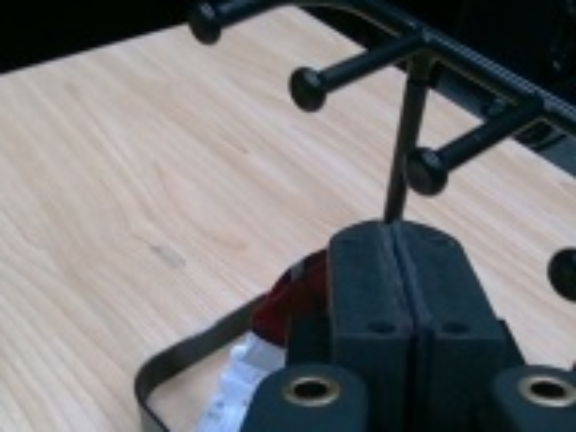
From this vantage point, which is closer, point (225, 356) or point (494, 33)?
point (225, 356)

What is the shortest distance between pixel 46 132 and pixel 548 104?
38.0cm

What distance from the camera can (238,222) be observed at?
16.96 inches

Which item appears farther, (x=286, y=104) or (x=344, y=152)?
(x=286, y=104)

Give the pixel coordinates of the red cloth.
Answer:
(296, 302)

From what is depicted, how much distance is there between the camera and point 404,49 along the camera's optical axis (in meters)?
0.21

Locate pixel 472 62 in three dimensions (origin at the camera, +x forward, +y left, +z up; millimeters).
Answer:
(207, -55, 46)

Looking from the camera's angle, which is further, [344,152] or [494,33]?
[494,33]

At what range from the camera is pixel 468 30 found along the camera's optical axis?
1501 millimetres

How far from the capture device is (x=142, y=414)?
0.30 meters

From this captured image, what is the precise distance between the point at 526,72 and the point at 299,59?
1.16 m

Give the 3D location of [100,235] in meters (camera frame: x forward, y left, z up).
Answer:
(0.415, 0.109, -0.012)

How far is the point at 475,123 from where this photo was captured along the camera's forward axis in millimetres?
537

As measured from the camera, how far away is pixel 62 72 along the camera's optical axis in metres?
0.55

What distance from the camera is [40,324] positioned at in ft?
1.19

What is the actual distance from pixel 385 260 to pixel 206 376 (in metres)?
0.24

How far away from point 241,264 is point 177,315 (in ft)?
0.17

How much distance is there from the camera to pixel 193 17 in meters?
0.22
